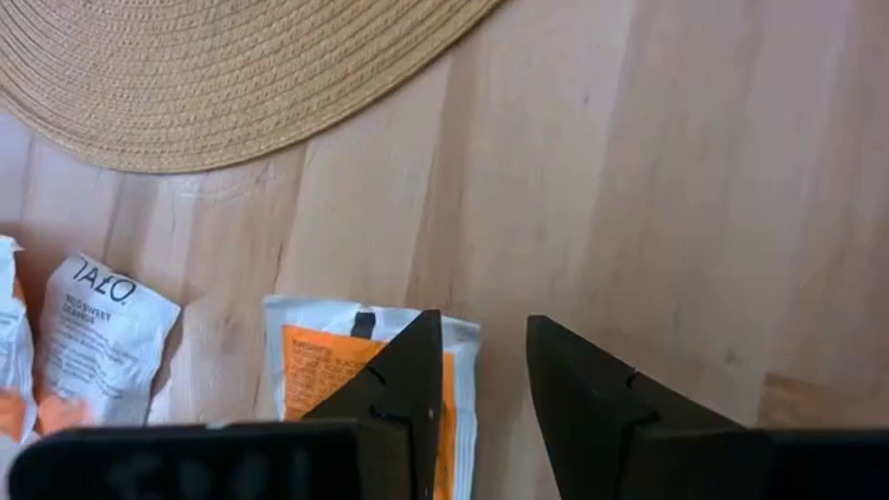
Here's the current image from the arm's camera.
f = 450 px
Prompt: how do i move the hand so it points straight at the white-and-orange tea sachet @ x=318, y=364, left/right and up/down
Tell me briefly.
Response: Roughly 4.9 cm to the left and 2.2 cm down.

